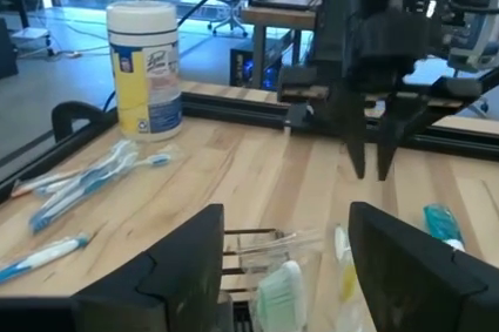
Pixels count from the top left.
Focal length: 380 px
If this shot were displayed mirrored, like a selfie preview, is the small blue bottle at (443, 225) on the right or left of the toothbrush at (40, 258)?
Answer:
left
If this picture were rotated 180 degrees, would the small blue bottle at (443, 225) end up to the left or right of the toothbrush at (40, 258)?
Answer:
left
